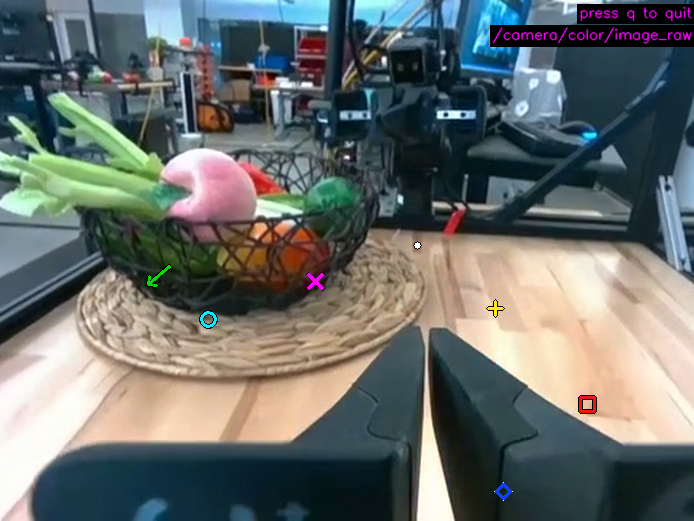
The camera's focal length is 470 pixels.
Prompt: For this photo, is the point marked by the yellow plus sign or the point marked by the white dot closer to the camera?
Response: the point marked by the yellow plus sign

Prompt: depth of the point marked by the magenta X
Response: approx. 44.4 centimetres

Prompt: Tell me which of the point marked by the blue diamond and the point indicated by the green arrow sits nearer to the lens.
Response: the point marked by the blue diamond

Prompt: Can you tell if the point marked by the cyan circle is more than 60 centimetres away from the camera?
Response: no

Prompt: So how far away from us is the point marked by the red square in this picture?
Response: approx. 33.0 centimetres

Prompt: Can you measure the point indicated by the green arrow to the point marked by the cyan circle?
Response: approx. 5.9 centimetres

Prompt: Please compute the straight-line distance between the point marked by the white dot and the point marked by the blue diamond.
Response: approx. 55.6 centimetres

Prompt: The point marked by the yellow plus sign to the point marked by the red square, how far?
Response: approx. 14.2 centimetres

